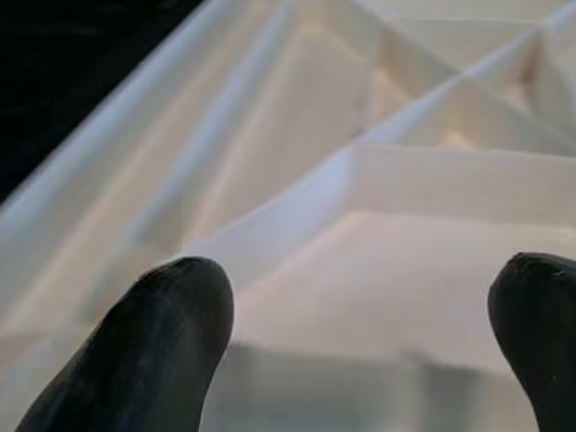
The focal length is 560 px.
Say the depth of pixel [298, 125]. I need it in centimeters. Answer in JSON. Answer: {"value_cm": 27}
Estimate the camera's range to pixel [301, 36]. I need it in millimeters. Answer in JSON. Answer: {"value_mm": 354}
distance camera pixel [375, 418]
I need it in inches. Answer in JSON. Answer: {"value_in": 5}
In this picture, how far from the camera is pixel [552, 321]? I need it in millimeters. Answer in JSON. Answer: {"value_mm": 80}
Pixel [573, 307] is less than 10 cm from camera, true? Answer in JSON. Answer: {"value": true}
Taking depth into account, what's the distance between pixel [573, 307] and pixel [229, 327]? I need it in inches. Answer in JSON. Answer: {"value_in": 2}
